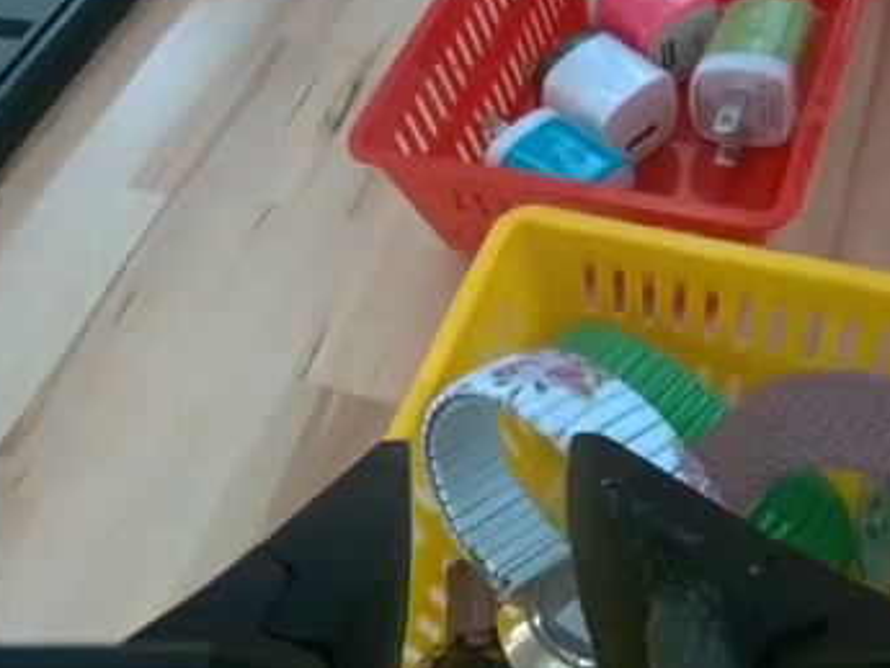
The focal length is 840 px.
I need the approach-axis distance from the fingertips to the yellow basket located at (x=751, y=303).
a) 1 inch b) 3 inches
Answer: b) 3 inches
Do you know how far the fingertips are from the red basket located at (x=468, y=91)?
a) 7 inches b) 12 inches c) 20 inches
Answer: a) 7 inches
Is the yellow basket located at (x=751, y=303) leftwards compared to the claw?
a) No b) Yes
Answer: a) No
